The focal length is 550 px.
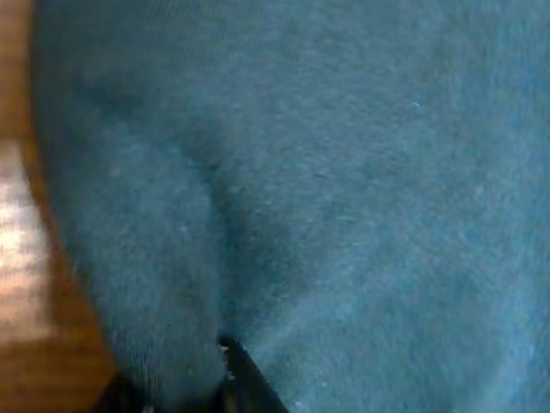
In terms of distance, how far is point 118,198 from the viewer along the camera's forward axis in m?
0.087

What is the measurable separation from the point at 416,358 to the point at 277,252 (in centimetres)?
4.6

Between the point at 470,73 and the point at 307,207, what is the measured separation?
0.045 meters

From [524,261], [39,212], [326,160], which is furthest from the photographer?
[524,261]

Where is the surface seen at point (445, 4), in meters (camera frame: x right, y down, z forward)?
(0.033, -0.039, 0.109)

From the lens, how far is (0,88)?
0.076 meters

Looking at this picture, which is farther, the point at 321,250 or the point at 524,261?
the point at 524,261

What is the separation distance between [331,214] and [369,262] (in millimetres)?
15

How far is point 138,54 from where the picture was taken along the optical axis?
0.276 feet

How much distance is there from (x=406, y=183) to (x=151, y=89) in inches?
2.17

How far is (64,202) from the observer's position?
83mm

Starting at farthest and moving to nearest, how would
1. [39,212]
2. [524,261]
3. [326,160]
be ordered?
[524,261] > [326,160] > [39,212]

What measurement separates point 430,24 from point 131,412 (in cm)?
8.8

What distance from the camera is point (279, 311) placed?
0.104 m

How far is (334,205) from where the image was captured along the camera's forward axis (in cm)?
10.6

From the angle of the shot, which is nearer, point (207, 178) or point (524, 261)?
point (207, 178)

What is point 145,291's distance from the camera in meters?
0.090

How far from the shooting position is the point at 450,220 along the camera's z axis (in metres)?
0.121

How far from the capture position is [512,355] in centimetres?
13.9

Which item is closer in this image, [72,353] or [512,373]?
[72,353]

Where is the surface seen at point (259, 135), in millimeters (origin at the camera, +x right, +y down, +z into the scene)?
(-3, -13, 96)

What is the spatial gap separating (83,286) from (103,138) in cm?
2.4

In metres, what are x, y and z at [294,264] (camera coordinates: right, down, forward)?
(0.003, 0.011, 0.103)
